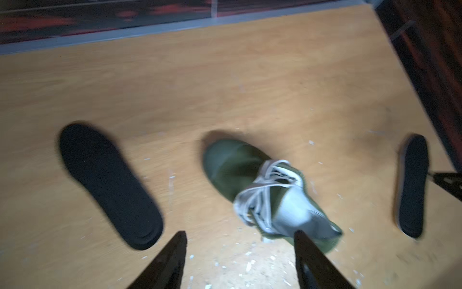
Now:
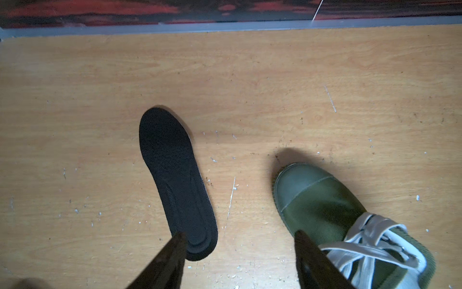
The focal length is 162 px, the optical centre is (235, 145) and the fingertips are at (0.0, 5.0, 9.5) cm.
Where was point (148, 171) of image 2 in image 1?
[81, 187]
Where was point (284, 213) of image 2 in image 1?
[214, 182]
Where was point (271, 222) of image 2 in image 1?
[210, 194]
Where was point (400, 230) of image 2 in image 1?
[284, 164]
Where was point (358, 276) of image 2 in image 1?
[260, 203]
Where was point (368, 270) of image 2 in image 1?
[265, 196]
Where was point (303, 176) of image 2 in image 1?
[222, 149]
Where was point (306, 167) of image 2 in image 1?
[225, 142]
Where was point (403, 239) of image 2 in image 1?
[287, 169]
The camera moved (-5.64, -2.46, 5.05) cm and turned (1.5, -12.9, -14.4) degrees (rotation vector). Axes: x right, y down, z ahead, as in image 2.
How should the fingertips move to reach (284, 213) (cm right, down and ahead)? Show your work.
Match in image 1: (214, 182)
Lens distortion: small
With the camera's turn undone = (214, 182) rotated by (-1.5, 12.9, 14.4) degrees = (241, 184)
Disparity in x = 241 - 284 = -43 px
Pixels from centre = 241 - 235 = 6 px
Depth = (focal length * move right - pixels from centre * move ahead) / disparity = (162 * (-5.64) - 6 * 5.05) / (-43) = (-913.68 - 30.3) / (-43) = -943.98 / (-43) = 22.0 cm
Right of the camera ~ 6.7 cm
Down from the camera ~ 8.6 cm
From the fingertips = (right, down, depth) - fingertips = (6.7, 8.6, 22.0) - (0.0, 5.0, 9.5) = (6.7, 3.6, 12.5) cm
Between the fingers? no
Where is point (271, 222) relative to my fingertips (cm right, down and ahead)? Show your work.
Match in image 1: (210, 194)
Lens distortion: small
With the camera's turn undone = (210, 194) rotated by (-1.5, 12.9, 14.4) degrees = (234, 195)
Disparity in x = 234 - 271 = -37 px
Pixels from centre = 234 - 235 = -1 px
Depth = (focal length * move right - pixels from centre * move ahead) / disparity = (162 * (-5.64) - (-1) * 5.05) / (-37) = (-913.68 - (-5.05)) / (-37) = -908.63 / (-37) = 24.6 cm
Right of the camera ~ 5.5 cm
Down from the camera ~ 11.0 cm
From the fingertips = (right, down, depth) - fingertips = (5.5, 11.0, 24.6) - (0.0, 5.0, 9.5) = (5.5, 6.0, 15.1) cm
Between the fingers? no
